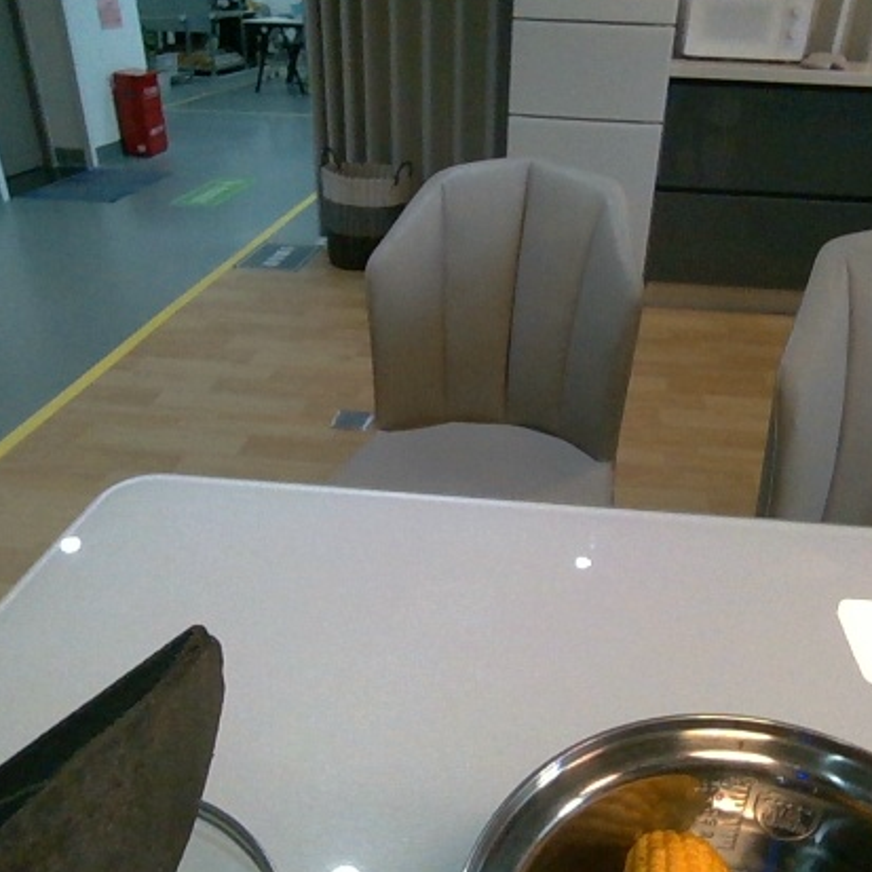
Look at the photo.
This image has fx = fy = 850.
Looking through the wrist camera, do I go up or down to face the pot at pixel 533,856 head-on?
Answer:
Down
Along the gripper's pointing direction, would the pot at pixel 533,856 lie beyond a 10 in advance?
Answer:
No
